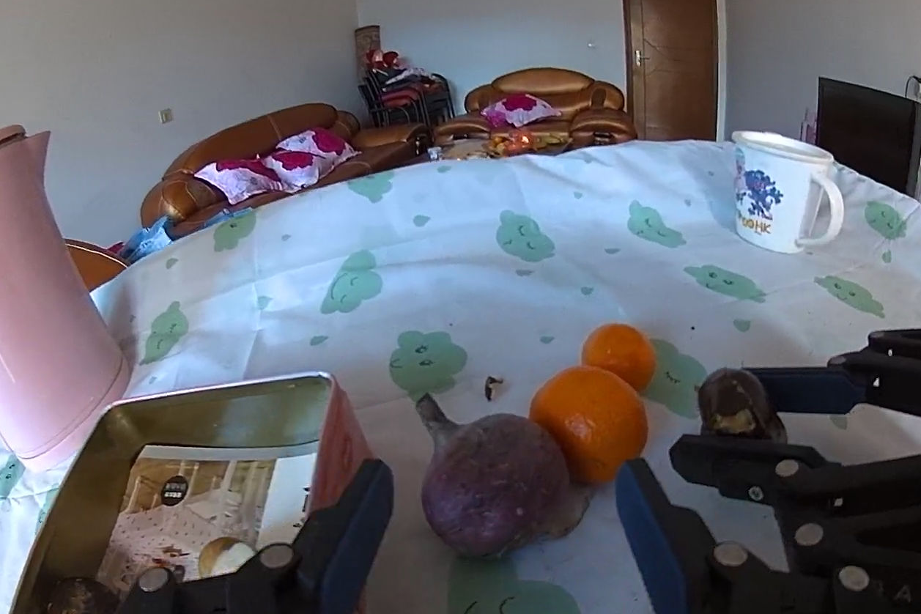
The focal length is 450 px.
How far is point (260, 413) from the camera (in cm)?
18.4
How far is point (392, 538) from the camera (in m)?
0.162
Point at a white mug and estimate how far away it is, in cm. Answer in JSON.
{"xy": [782, 174], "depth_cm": 29.6}
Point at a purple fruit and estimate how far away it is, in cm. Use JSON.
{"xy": [497, 488], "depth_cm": 12.9}
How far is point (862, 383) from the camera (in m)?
0.121
